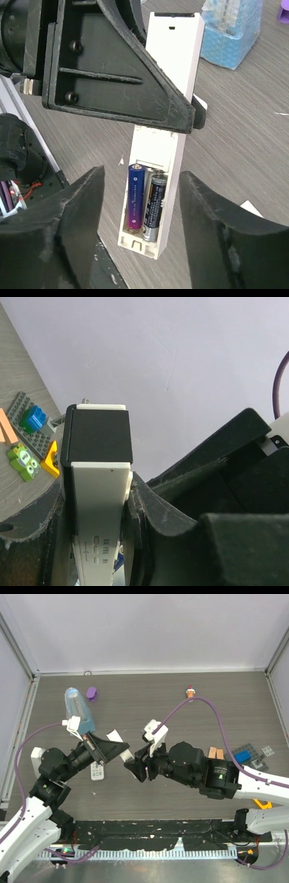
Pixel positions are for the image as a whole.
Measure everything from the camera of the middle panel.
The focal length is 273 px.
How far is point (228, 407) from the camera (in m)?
0.757
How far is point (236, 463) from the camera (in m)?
0.204
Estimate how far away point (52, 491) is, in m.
0.107
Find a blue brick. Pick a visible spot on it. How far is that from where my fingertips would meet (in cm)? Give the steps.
Where the fingertips would meet: pixel (100, 474), depth: about 14.9 cm
Blue brick: pixel (35, 418), depth: about 59.3 cm
Ahead = object depth - fingertip depth = 59.3 - 14.9 = 44.4 cm
Right of the fingertips: about -15.1 cm
Down from the fingertips: about -6.8 cm
Total distance = sqrt(ahead^2 + right^2 + down^2) = sqrt(44.4^2 + (-15.1)^2 + (-6.8)^2) = 47.4 cm
